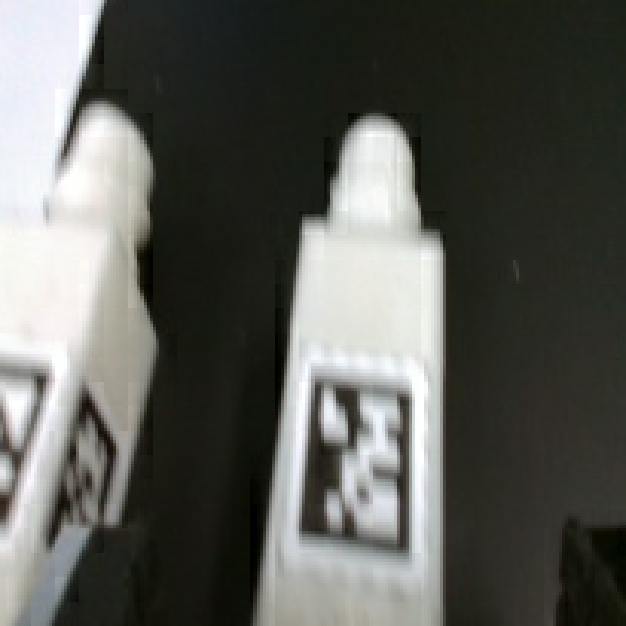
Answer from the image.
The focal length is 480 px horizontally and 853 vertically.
Prompt: am i right that the spot at 349,520 is further from camera than the spot at 548,520
Answer yes or no.
Response: no

Prompt: Tell me how far into the scene the spot at 13,99 sits, measured from the camera.
Response: 165 millimetres

Prompt: Estimate the distance from the camera to the spot at 193,71.
Response: 166 millimetres

Prompt: Is it the spot at 416,184 or the spot at 331,416 that's farther from the camera?
Response: the spot at 416,184

Prompt: Is distance camera to the spot at 603,285 smaller than 200 millimetres? Answer yes or no.
Response: yes

